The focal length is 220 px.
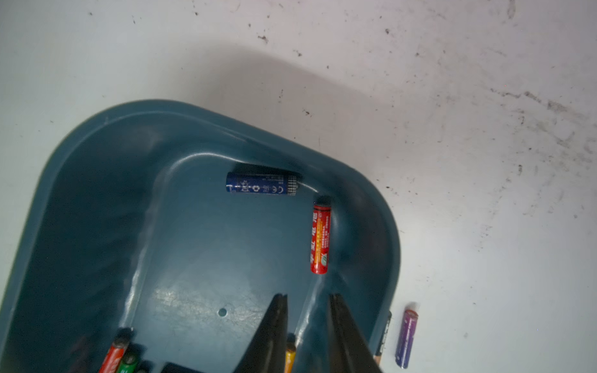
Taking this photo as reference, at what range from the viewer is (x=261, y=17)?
155 mm

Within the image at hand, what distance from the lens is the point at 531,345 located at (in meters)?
0.21

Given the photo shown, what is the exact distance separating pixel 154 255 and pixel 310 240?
0.369 ft

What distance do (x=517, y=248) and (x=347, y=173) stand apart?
211mm

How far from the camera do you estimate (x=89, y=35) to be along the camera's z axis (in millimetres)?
142

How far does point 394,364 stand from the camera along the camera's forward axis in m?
0.19

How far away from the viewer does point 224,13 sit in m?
0.15

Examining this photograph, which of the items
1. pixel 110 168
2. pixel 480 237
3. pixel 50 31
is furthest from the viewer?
pixel 480 237

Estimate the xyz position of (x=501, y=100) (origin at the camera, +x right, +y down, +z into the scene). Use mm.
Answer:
(178, -70, 185)

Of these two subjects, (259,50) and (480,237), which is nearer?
(259,50)

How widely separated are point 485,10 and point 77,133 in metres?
0.29

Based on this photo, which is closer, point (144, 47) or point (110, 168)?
point (110, 168)

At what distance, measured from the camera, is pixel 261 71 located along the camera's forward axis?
158 millimetres

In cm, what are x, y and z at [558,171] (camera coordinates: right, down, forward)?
(24.6, -1.3, 19.8)

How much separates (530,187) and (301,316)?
9.20 inches

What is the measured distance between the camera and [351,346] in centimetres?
6.5

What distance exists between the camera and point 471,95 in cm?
18.1

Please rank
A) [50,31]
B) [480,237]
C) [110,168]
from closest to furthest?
[110,168] < [50,31] < [480,237]

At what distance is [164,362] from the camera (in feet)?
0.54

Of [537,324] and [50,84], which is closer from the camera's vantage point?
[50,84]

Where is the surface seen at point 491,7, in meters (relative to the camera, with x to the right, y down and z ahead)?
(0.163, -0.142, 0.178)

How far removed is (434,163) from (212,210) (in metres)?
0.18

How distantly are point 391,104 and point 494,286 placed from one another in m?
0.18
